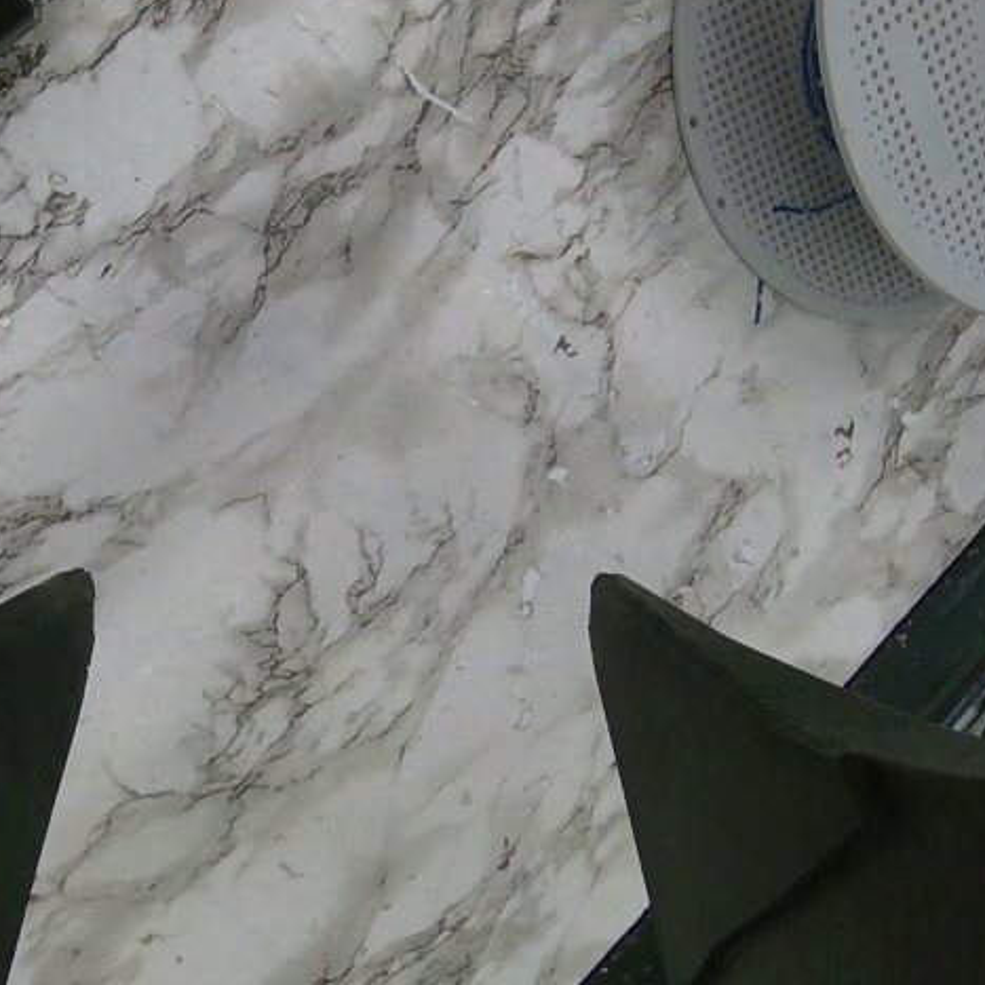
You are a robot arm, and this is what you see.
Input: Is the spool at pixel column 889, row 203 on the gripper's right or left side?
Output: right
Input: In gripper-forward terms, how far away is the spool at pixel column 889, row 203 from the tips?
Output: 13.8 centimeters
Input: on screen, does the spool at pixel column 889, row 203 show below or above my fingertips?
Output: above
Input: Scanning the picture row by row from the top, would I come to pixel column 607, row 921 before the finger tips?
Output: no
